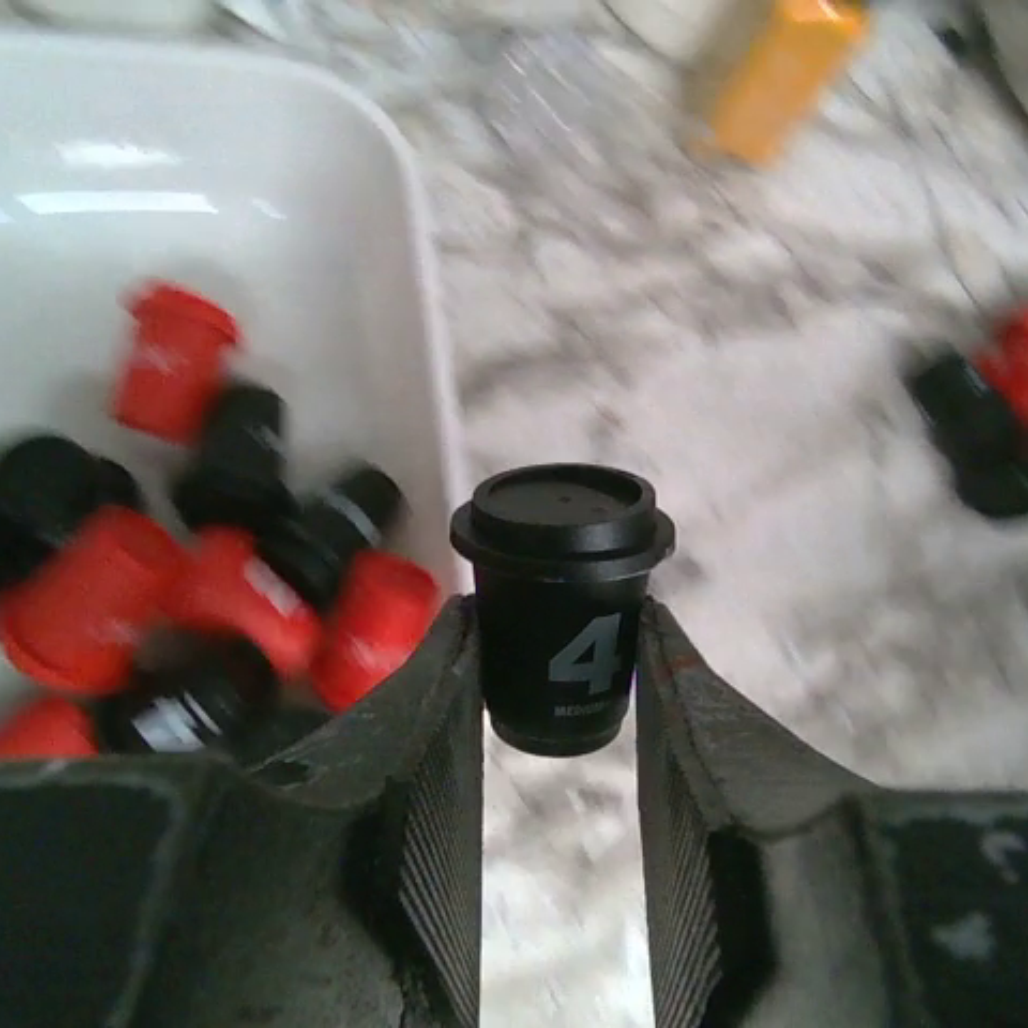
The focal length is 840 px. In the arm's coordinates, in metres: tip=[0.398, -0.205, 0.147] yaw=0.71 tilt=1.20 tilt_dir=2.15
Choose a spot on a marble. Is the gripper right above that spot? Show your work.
Marble: pixel (694, 326)
Going straight down, the gripper lands at: (542, 617)
Offset right in the picture ≈ 0.103 m
Offset up in the picture ≈ 0.154 m
Picture right, in the arm's axes = (cos(yaw), sin(yaw)) = (cos(0.71), sin(0.71)) = (0.758, 0.652)
Picture up, in the arm's axes = (-sin(yaw), cos(yaw)) = (-0.652, 0.758)
Move = offset right × picture right + offset up × picture up = 0.103 × (0.758, 0.652) + 0.154 × (-0.652, 0.758) = (-0.022, 0.184) m
Target = tip + move = (0.398, -0.205) + (-0.022, 0.184) = (0.376, -0.021) m
Distance to move = √((-0.022)² + 0.184²) = 0.185 m
Lined up (within 0.02 m)? 0.185 ≥ 0.02, so no
